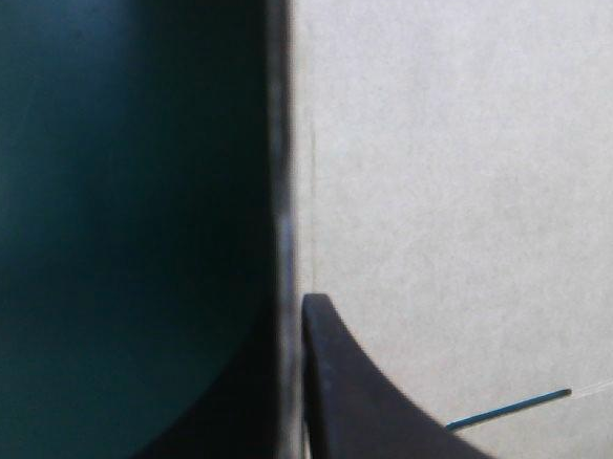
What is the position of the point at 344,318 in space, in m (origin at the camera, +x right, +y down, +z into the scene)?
(0.012, 0.029, 0.171)

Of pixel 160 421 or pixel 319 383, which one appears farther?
pixel 160 421

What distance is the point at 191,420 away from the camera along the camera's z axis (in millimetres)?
72

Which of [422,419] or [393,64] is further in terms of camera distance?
[393,64]

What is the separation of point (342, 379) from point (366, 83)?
0.312 feet

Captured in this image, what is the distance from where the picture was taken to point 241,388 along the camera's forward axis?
8.1 centimetres

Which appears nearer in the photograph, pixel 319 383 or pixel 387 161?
pixel 319 383

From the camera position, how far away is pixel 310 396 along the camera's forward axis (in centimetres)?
9.9

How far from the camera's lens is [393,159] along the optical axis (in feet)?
0.528

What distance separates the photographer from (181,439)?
0.222 feet

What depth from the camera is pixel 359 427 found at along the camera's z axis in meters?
0.070

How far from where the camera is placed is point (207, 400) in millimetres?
78

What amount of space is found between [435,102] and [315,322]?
0.296 ft

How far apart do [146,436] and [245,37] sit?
0.117m

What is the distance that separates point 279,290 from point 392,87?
7.0cm

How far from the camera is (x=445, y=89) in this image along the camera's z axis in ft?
0.526

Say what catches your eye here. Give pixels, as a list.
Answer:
- board [464,182]

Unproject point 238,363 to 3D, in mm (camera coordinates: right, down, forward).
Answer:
(-11, 22, 88)
